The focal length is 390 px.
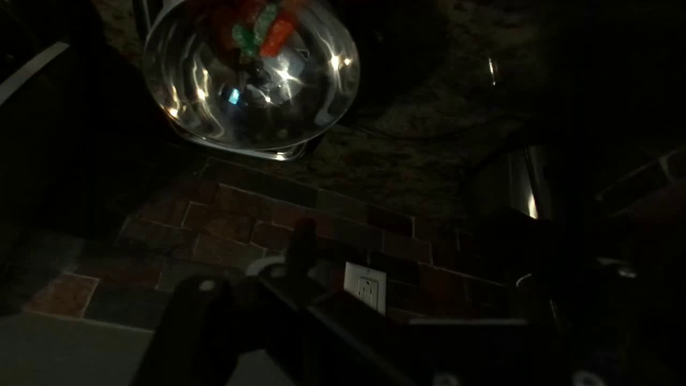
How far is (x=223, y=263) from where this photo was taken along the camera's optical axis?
0.570 meters

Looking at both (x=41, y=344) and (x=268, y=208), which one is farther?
(x=268, y=208)

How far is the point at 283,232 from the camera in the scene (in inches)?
25.05

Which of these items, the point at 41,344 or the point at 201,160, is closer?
the point at 41,344

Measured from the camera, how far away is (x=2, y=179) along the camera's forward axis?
39.8 cm

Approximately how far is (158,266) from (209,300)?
48.8 cm

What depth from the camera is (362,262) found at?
2.181ft

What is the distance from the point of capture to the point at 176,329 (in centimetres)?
9.1

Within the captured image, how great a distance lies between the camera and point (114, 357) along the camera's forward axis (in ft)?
1.503

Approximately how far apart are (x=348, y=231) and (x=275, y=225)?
13.1 centimetres

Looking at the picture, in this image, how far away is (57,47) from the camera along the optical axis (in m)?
0.441

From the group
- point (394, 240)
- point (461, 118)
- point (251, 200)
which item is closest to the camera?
point (461, 118)

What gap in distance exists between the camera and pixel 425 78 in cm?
50.6

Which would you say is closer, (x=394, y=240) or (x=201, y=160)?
(x=201, y=160)

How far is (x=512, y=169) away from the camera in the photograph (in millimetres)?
582

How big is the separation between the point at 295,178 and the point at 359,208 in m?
0.130

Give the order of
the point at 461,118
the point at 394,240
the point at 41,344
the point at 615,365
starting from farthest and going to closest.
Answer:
the point at 394,240 > the point at 461,118 > the point at 41,344 > the point at 615,365

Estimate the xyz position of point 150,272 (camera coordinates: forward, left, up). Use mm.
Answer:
(523, 259, -104)

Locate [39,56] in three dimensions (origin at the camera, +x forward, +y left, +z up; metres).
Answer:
(0.422, 0.327, 0.148)

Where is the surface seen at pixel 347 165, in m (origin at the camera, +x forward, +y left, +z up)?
(0.662, -0.003, 0.048)

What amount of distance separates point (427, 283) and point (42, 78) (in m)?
0.612

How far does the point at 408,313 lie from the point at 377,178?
0.764 ft

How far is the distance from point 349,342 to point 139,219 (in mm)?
557
